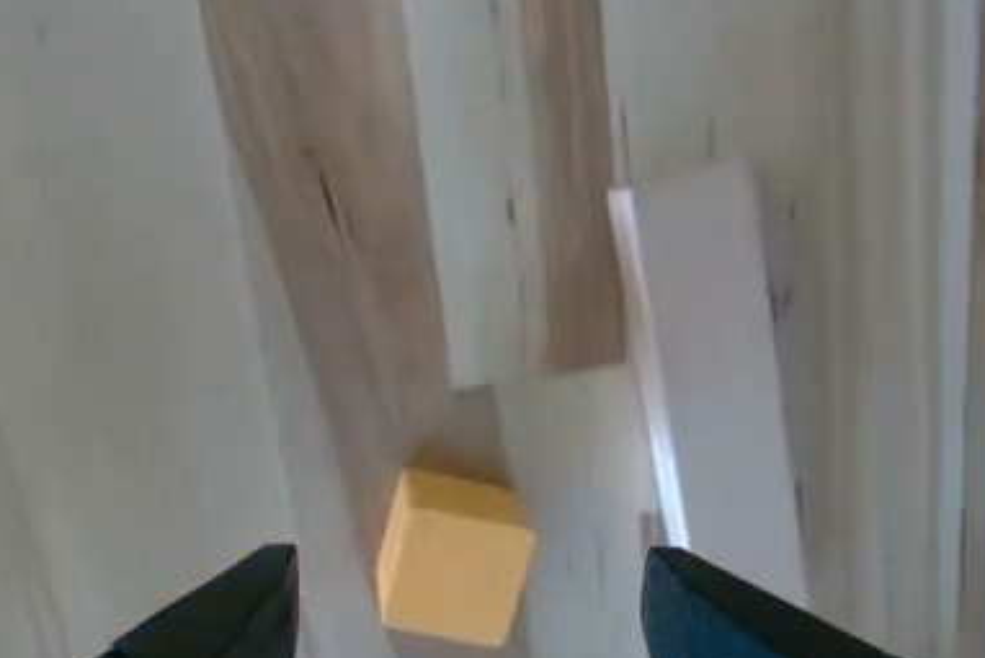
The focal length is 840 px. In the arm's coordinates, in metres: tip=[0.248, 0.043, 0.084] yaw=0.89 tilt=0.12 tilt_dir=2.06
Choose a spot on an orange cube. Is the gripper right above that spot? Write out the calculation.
Orange cube: pixel (452, 556)
Where the gripper would land: (431, 421)
Gap right in the image ≈ 0.003 m
Gap up in the image ≈ -0.026 m
Image right, in the arm's axes = (cos(yaw), sin(yaw)) = (cos(0.89), sin(0.89)) = (0.629, 0.777)
Image up, in the arm's axes = (-sin(yaw), cos(yaw)) = (-0.777, 0.629)
Move = gap right * image right + gap up * image up = 0.003 * (0.629, 0.777) + (-0.026) * (-0.777, 0.629) = (0.022, -0.014) m
Goal = tip + move = (0.248, 0.043) + (0.022, -0.014) = (0.270, 0.029) m
Length of the move = sqrt(0.022^2 + (-0.014)^2) = 0.026 m
Lined up (within 0.02 m)? 0.026 >= 0.02, so no
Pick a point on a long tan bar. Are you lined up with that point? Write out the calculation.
Long tan bar: pixel (715, 359)
Where the gripper would land: (431, 421)
Gap right in the image ≈ 0.068 m
Gap up in the image ≈ 0.016 m
Image right, in the arm's axes = (cos(yaw), sin(yaw)) = (cos(0.89), sin(0.89)) = (0.629, 0.777)
Image up, in the arm's axes = (-sin(yaw), cos(yaw)) = (-0.777, 0.629)
Move = gap right * image right + gap up * image up = 0.068 * (0.629, 0.777) + 0.016 * (-0.777, 0.629) = (0.030, 0.063) m
Goal = tip + move = (0.248, 0.043) + (0.030, 0.063) = (0.278, 0.106) m
Length of the move = sqrt(0.030^2 + 0.063^2) = 0.070 m
Lined up (within 0.02 m)? 0.070 >= 0.02, so no
